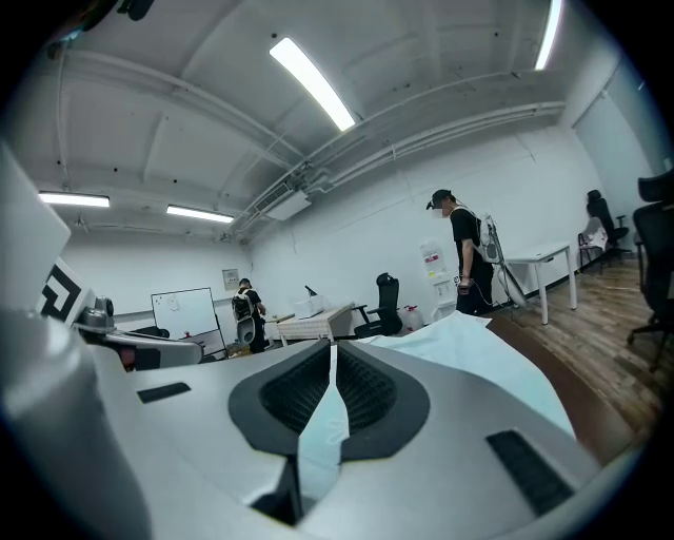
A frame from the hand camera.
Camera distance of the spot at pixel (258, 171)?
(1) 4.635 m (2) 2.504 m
2

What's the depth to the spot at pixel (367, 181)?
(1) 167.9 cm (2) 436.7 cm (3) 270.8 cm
3

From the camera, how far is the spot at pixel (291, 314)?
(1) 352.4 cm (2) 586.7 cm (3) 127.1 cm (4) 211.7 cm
1

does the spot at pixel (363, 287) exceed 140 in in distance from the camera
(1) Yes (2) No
2

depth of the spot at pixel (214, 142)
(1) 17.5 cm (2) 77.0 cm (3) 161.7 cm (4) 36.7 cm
3

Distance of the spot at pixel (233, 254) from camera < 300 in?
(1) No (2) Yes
2

